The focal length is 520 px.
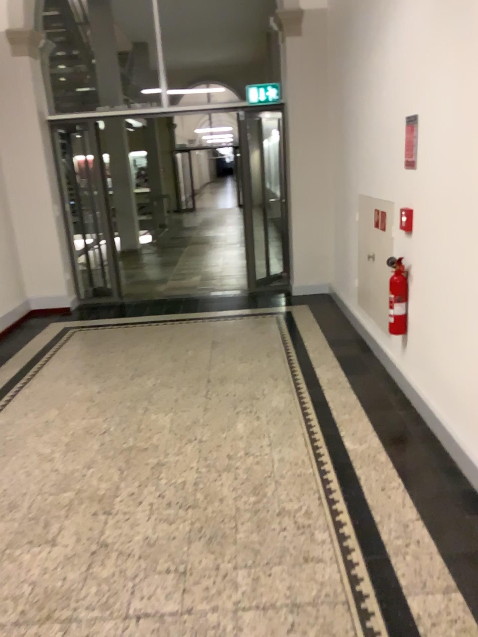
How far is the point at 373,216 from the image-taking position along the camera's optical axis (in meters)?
3.90

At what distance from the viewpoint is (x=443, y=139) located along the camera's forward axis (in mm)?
2586

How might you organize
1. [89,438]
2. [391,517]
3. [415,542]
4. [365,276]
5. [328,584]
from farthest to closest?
[365,276] → [89,438] → [391,517] → [415,542] → [328,584]

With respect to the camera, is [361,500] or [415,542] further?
[361,500]

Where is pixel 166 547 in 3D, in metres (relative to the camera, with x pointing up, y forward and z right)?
(-1.00, 2.22, -0.30)

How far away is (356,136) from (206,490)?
308 cm

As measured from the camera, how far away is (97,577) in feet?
6.82

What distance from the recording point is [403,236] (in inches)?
127

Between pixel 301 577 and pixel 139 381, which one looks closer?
pixel 301 577

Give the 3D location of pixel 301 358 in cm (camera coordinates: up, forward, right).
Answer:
(-38, 425, 51)

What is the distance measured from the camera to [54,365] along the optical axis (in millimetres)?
4410

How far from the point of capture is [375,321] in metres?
3.95

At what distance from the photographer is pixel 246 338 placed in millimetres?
4812

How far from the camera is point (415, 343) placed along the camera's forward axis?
10.1 feet

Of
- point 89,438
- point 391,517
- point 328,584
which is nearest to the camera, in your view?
point 328,584

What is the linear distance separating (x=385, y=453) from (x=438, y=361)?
0.57m

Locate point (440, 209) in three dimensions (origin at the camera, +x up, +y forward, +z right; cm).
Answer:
(53, 269, 104)

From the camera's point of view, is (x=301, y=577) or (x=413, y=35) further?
(x=413, y=35)

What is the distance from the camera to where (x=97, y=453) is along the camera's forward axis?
9.85ft

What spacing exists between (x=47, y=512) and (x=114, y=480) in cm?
36

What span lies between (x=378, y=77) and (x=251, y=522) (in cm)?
295

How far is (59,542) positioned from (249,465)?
990 mm

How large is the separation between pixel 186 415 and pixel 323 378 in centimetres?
107
